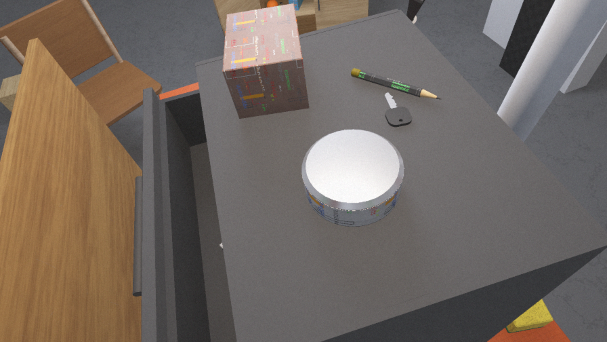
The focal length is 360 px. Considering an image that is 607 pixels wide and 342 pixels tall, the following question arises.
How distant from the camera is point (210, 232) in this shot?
455 mm

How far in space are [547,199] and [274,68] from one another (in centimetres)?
26.6

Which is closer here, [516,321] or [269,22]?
[269,22]

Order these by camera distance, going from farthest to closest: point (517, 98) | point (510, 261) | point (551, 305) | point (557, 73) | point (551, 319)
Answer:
1. point (551, 305)
2. point (551, 319)
3. point (517, 98)
4. point (557, 73)
5. point (510, 261)

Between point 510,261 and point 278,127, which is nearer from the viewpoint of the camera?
point 510,261

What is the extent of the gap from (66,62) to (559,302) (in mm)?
2487

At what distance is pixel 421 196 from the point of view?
31.0 centimetres

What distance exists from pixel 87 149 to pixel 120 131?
5.206 ft

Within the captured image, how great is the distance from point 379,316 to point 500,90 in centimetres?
229.3

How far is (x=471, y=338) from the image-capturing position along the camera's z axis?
0.453m

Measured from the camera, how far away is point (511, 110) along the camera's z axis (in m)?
0.409

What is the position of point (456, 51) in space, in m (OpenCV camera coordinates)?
(1.039, -0.809, 2.427)

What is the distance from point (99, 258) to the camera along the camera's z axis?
2.539 feet

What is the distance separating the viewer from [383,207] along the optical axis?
0.926 ft

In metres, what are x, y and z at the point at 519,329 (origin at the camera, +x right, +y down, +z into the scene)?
(0.342, 0.250, 0.564)

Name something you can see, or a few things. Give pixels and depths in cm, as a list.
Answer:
- can (353,177): 28.8 cm
- box (264,62): 34.6 cm
- key (396,113): 36.9 cm
- pencil (392,84): 39.0 cm

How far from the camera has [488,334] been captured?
46.3 centimetres

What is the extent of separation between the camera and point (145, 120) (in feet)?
1.407
